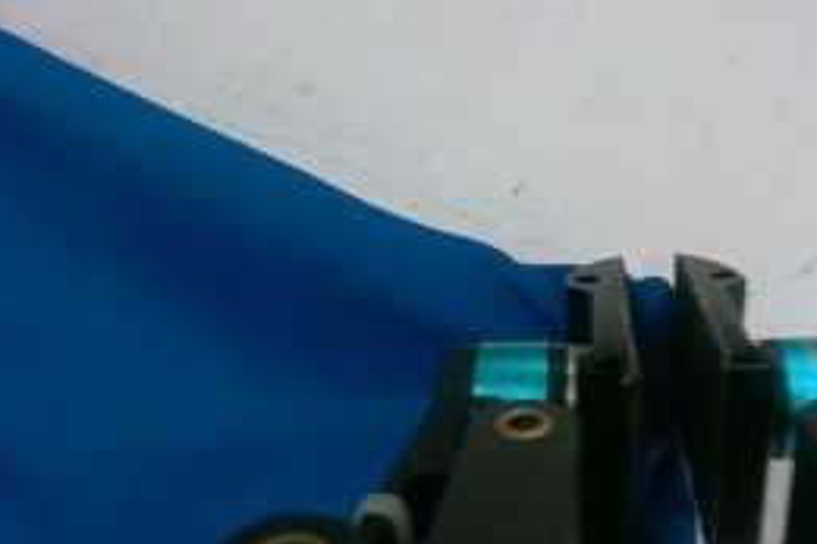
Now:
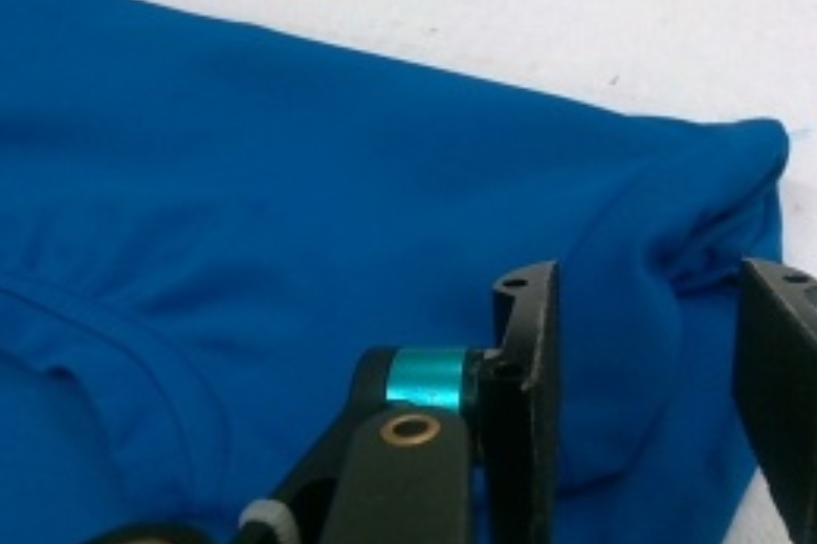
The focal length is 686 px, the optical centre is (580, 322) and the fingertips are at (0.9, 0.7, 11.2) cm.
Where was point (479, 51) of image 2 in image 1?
[353, 123]
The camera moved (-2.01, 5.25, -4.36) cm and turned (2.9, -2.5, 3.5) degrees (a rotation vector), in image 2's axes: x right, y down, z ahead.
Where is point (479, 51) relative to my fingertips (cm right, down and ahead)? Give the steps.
Match in image 1: (353, 123)
Lens distortion: small
Corrected for the turn = (353, 123) rotated by (-2.9, 2.5, -3.5) degrees = (378, 175)
Disparity in y = 175 - 51 = 124 px
Pixels from centre = 175 - 322 = -147 px
Depth = (focal length * move down - pixels from centre * move ahead) / disparity = (686 * 5.25 - (-147) * (-4.36)) / 124 = (3601.5 - 640.92) / 124 = 2960.58 / 124 = 23.9 cm
Right of the camera = (x - centre x) * depth / focal length = (479 - 580) * 23.9 / 686 = -3.5 cm
Down from the camera = (y - centre y) * depth / focal length = (51 - 322) * 23.9 / 686 = -9.4 cm
From the fingertips = (right, down, depth) - fingertips = (-3.5, -9.4, 23.9) - (0.9, 0.7, 11.2) = (-4.4, -10.1, 12.7) cm
Is that point where the fingertips would close? no
